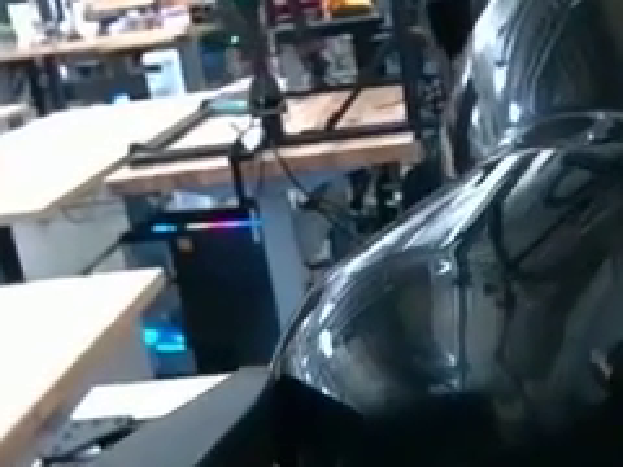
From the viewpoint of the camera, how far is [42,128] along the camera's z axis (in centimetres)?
303.3

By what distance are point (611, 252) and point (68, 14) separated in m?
4.624

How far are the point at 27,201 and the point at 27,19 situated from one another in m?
2.648

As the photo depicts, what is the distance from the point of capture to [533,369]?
94 mm

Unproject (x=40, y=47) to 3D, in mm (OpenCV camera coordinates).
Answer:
(-1239, -857, 4085)

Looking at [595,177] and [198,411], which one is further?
[595,177]

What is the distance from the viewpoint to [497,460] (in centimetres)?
9.2

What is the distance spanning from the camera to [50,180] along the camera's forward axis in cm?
218.7

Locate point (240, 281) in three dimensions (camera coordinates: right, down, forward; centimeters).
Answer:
(-18.9, 13.5, 236.4)

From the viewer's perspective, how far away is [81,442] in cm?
73.6

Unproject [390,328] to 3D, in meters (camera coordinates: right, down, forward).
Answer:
(0.010, 0.011, 0.099)

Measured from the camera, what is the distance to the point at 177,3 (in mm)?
4209

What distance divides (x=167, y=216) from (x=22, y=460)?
160.9 centimetres

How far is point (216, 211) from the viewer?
2.374 m

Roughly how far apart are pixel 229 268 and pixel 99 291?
1.130 m

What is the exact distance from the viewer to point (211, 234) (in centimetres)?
235.5

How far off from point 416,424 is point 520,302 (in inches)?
0.74

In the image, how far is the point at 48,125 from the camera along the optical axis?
10.106 ft

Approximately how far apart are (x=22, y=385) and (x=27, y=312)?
24.9cm
